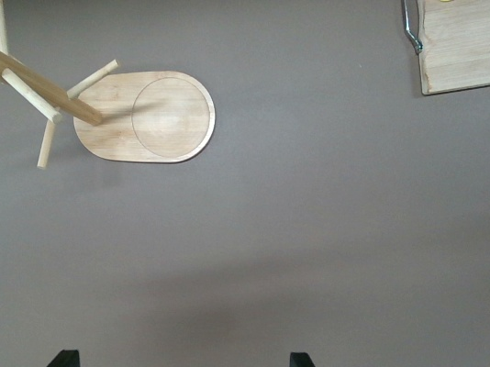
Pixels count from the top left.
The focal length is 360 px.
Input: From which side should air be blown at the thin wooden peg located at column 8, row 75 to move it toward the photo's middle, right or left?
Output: left
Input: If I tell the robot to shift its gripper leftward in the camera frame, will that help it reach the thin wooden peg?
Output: yes
